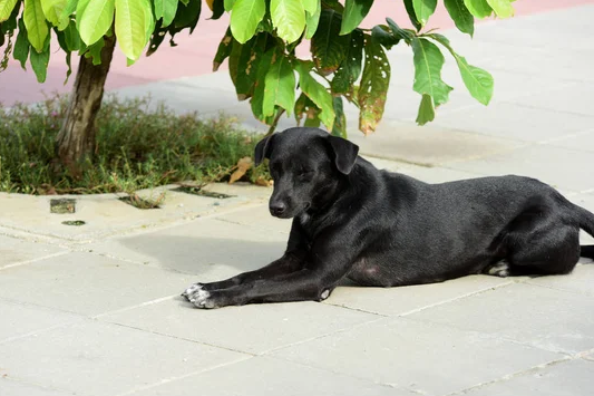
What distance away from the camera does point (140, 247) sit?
37.9 ft

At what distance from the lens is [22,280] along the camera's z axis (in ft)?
34.3

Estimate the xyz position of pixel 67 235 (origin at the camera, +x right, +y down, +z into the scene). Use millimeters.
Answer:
(-1399, 231, 11701)

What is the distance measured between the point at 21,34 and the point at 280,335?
2887mm

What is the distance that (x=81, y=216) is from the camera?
1237 cm

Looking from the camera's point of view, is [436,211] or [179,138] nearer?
[436,211]

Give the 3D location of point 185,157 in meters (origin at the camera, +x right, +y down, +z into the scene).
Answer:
(-0.81, -0.29, 13.90)

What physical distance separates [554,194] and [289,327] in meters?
2.27

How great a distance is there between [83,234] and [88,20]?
388cm

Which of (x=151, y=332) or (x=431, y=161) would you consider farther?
(x=431, y=161)

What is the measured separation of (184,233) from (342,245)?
7.03ft

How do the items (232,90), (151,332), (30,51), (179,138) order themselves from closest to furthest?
(151,332), (30,51), (179,138), (232,90)

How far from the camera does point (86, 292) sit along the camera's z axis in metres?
10.2

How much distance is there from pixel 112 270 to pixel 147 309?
107 centimetres

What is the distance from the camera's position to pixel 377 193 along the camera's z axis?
10.5 metres

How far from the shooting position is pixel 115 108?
15.6 metres

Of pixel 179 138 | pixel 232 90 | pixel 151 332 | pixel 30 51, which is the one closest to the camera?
pixel 151 332

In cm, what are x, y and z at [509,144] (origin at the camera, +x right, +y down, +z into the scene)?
(178, -45, 1602)

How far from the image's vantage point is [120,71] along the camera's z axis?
20370 millimetres

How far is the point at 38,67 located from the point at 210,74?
9.10 m

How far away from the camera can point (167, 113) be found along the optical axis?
1603cm

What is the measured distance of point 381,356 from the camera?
8.80 m

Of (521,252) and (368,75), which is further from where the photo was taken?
(368,75)
